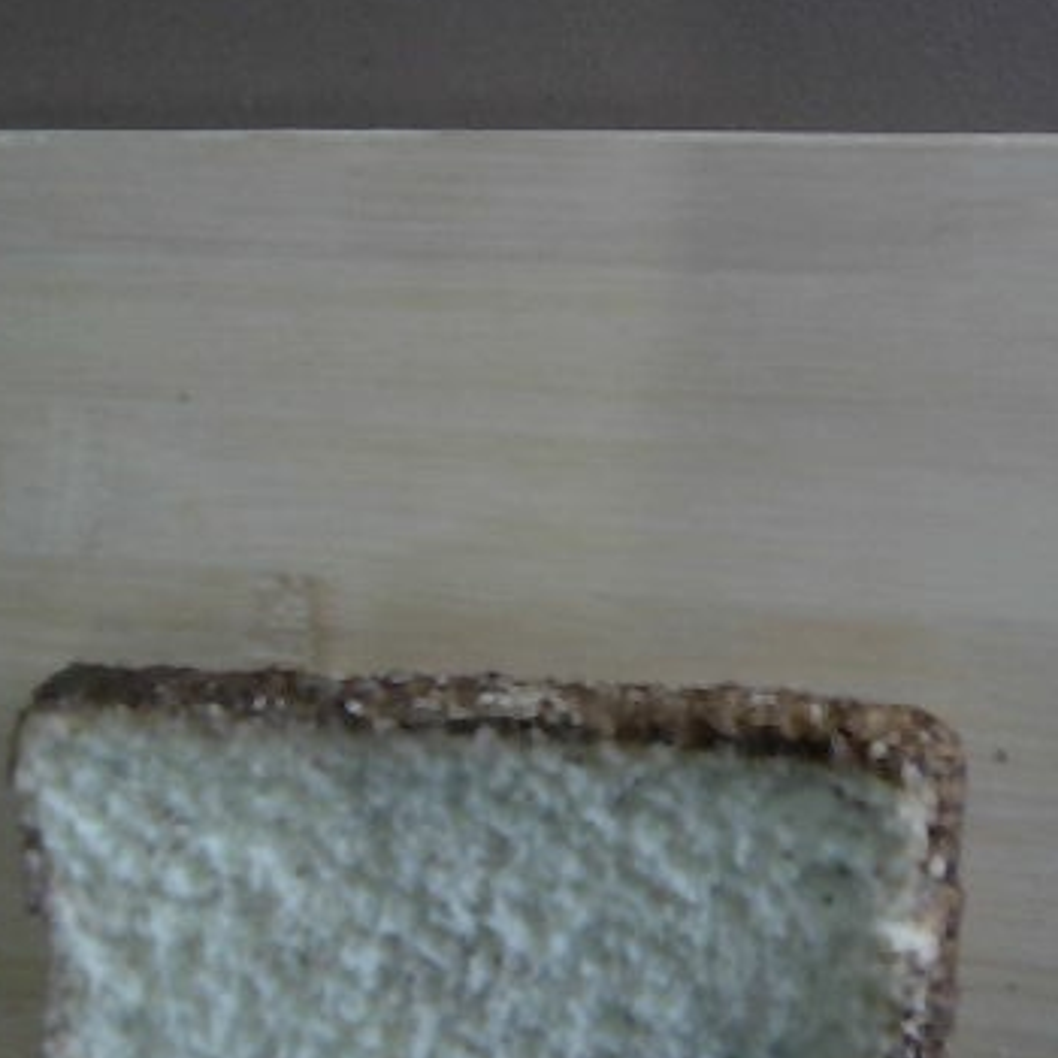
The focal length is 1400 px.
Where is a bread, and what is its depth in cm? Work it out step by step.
Location: (400, 929)
Edges: (49, 926), (956, 926)
Apparent size = 956 - 49 = 907 px
Actual size ≈ 10.6 cm
Depth = focal length · actual size / apparent size = 1400 · 10.6 / 907 = 16.4 cm
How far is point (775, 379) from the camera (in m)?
0.165
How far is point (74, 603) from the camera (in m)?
0.177
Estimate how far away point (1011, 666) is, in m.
0.160
